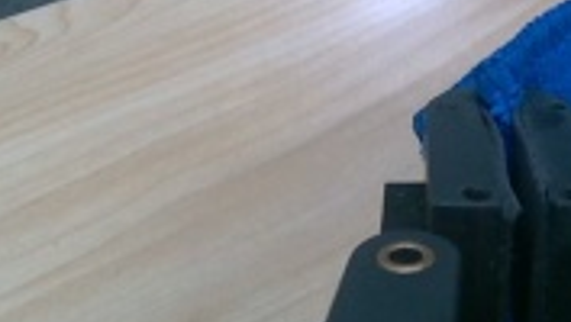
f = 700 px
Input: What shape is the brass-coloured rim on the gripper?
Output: A round ring.
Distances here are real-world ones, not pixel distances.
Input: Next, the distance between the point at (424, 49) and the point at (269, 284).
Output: Approx. 4.7 inches
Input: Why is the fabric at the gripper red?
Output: It's blue, not red.
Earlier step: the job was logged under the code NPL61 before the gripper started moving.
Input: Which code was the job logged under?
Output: The job was logged under the code NPL61.
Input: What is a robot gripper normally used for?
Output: It is used to grasp and hold objects so they can be moved.
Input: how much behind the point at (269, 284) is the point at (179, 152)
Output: Approx. 1.4 inches
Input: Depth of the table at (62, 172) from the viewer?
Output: Approx. 10.4 inches
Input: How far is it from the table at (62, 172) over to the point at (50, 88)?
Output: Approx. 1.7 inches
